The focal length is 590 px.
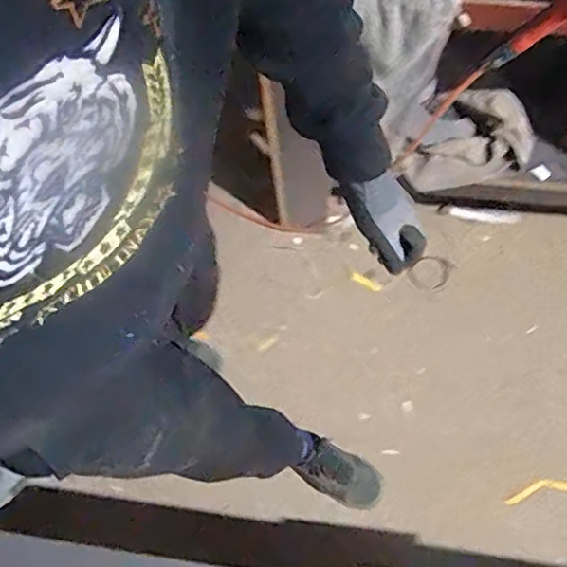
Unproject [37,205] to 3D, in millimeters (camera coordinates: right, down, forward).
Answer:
(-117, -37, 282)

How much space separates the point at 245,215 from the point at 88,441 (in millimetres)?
1039

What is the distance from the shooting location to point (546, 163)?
1.245 metres

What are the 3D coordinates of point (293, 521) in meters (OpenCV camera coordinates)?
(0.023, 0.553, 1.375)

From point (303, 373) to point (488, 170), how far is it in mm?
648

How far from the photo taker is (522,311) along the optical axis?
5.065ft

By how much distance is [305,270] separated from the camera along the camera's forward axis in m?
1.538

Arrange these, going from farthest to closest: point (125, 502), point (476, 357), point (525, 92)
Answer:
point (476, 357)
point (125, 502)
point (525, 92)

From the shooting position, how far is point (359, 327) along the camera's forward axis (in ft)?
4.977

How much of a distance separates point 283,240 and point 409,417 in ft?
1.800

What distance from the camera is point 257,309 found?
150.0 centimetres

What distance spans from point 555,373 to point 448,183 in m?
0.641

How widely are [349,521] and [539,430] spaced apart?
53.3 centimetres

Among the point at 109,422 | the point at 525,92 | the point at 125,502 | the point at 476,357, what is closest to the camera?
the point at 109,422

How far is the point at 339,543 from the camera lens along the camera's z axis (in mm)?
1337

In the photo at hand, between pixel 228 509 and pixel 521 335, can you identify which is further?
pixel 521 335

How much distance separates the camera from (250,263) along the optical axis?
1524 millimetres

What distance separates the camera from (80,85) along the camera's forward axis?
26.2 cm

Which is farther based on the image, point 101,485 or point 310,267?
point 310,267

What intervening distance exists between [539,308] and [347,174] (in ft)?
3.679

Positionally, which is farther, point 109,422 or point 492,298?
point 492,298

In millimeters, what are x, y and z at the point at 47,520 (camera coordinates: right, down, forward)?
(-510, 512, 1279)

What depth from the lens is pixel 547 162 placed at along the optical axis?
1246 mm
